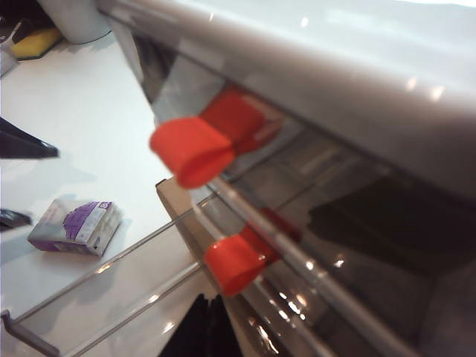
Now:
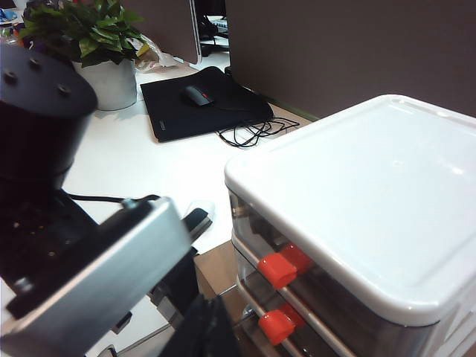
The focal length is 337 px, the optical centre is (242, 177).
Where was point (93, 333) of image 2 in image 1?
moved
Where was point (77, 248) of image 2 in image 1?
on the gripper
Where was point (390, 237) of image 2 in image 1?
out of view
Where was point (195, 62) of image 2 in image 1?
out of view
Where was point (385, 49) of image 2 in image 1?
out of view
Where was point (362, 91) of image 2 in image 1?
out of view
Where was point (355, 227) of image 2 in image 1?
out of view
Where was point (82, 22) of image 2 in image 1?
out of view
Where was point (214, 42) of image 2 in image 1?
out of view
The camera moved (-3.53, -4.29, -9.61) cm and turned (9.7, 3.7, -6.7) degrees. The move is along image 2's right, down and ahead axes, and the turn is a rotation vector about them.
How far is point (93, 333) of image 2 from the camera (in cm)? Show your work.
Same point in image 1: it moved, so can't triangulate
Depth ≈ 11.6 cm
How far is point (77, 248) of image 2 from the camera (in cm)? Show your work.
Same point in image 1: it moves with the camera, so can't triangulate
Depth ≈ 12.0 cm
